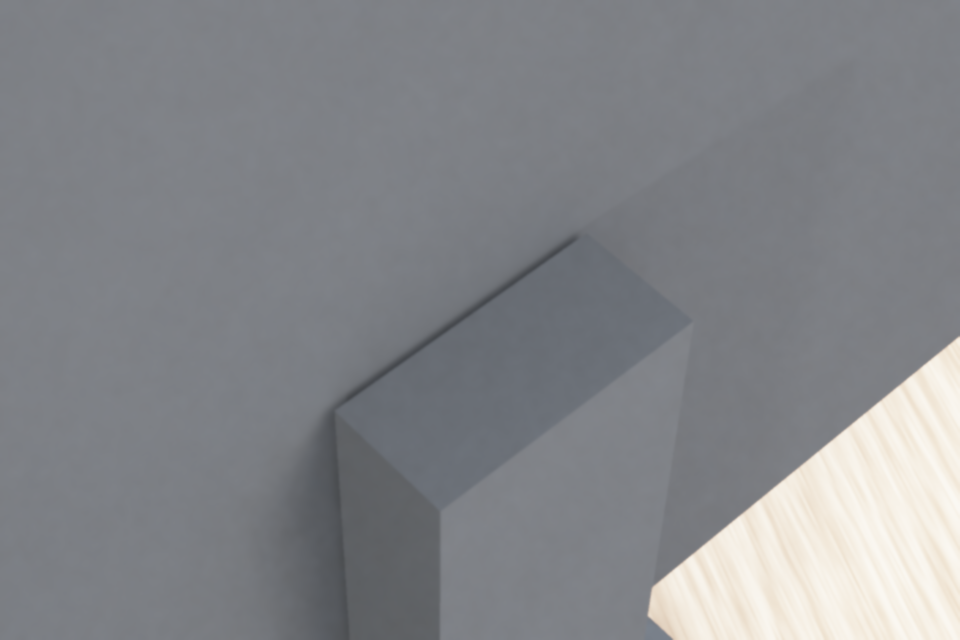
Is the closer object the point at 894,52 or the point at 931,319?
the point at 894,52

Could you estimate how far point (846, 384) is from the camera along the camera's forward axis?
502 mm

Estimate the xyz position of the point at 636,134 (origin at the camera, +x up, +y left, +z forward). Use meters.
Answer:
(0.031, -0.026, 0.350)

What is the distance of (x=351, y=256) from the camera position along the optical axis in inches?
12.24

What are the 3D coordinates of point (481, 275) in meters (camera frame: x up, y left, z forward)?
(0.007, 0.000, 0.342)

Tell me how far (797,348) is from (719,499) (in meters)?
0.046

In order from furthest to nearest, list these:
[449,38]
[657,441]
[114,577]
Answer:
[657,441] → [114,577] → [449,38]

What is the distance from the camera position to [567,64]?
0.320 m

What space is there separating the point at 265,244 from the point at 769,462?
0.759ft

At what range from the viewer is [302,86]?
0.907 ft

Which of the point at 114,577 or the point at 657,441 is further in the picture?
the point at 657,441

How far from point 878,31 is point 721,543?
28.3 cm

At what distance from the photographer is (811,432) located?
506mm

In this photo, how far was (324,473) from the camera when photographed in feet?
1.137

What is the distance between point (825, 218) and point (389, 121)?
157 millimetres

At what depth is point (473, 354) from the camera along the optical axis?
0.340 metres

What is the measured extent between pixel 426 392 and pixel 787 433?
17.9cm

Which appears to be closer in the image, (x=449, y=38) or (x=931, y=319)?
(x=449, y=38)

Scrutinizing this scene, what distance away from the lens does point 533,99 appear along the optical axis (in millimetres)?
320

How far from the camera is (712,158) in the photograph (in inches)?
14.79

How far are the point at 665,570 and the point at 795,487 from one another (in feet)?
0.576

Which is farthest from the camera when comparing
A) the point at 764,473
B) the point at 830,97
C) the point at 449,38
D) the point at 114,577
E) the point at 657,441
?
the point at 764,473

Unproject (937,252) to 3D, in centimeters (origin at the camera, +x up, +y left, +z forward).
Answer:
(1.6, -10.6, 49.0)
